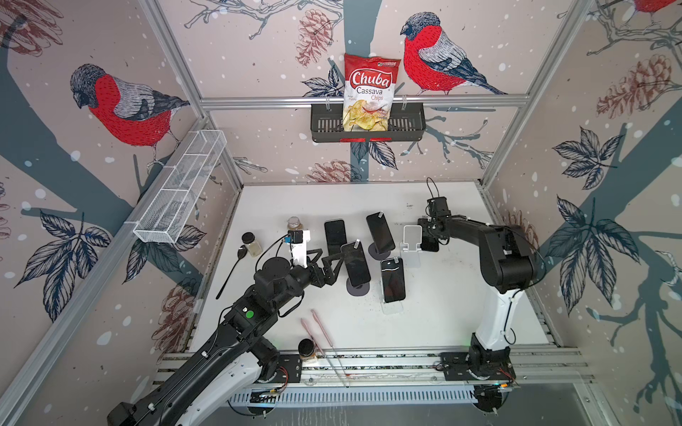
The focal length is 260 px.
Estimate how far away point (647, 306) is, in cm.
58.4
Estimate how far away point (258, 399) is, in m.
0.73
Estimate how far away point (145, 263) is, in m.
0.72
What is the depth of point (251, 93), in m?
0.95
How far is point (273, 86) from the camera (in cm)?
93.1
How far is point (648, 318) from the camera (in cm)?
58.6
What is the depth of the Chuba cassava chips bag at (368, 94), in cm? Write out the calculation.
Physical size ≈ 16.7 cm
Endpoints: (343, 92), (393, 96)
Size in the image = √((393 - 343)² + (96 - 92)²) = 50 px
Depth = focal length × physical size / size in the image = 260 × 16.7 / 50 = 86.8 cm
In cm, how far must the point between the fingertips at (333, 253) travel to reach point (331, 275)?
9.5
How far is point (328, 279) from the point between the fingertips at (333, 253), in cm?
9.8
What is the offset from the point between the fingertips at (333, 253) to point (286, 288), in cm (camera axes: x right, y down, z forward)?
-9.2, 4.5, -15.8
